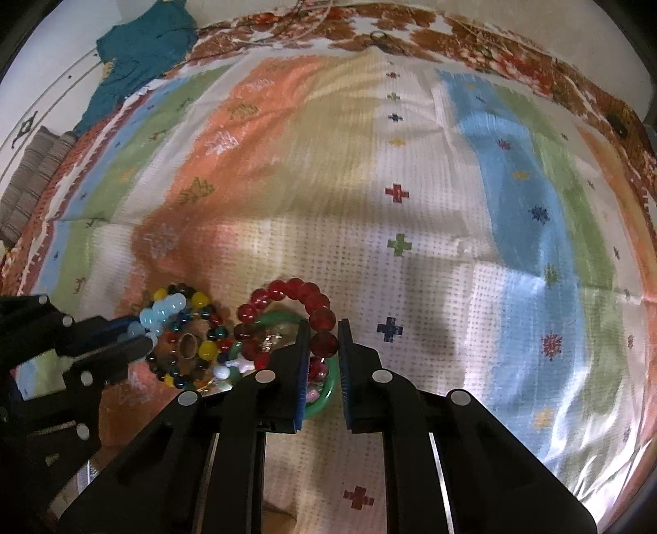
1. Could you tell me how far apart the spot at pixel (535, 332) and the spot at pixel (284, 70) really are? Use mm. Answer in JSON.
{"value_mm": 463}
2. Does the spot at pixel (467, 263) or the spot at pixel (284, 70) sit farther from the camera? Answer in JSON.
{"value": "spot at pixel (284, 70)"}
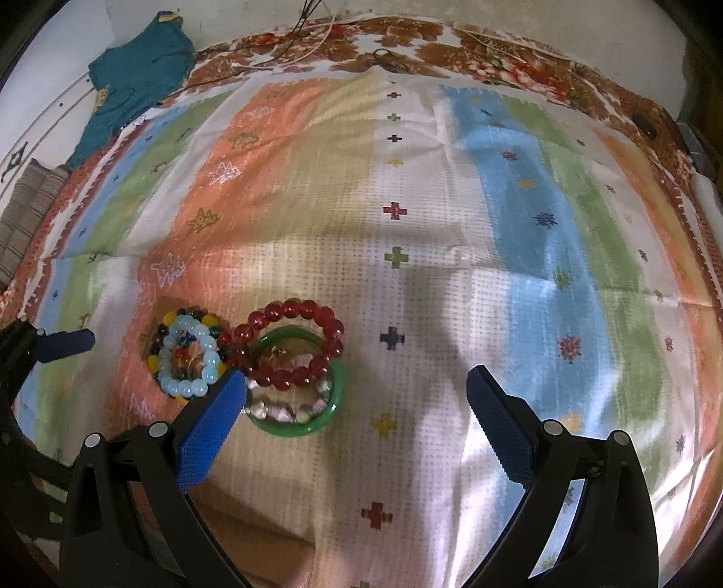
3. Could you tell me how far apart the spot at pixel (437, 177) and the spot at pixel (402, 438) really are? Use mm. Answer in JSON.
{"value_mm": 222}
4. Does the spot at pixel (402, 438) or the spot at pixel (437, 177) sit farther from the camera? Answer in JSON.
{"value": "spot at pixel (437, 177)"}
